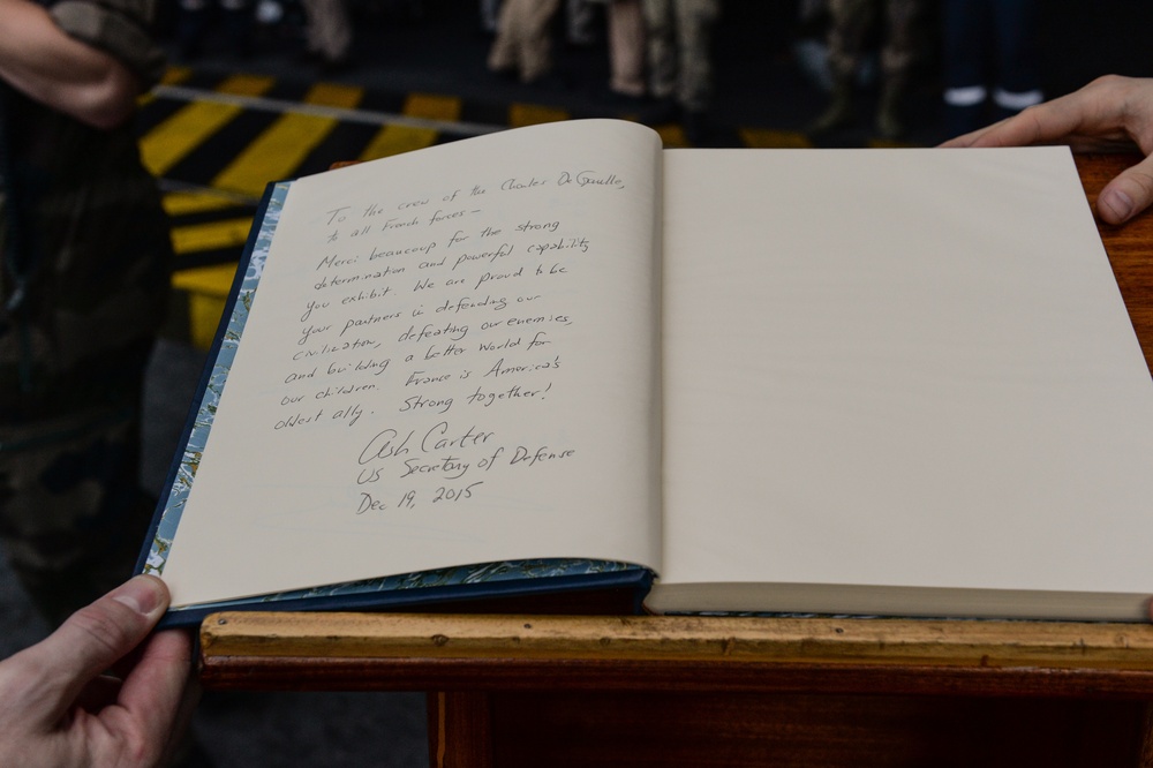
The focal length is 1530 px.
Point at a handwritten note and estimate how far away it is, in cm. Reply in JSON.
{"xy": [449, 363], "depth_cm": 64.9}
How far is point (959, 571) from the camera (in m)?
0.585
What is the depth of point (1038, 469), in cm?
61.4
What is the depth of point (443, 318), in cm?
66.9
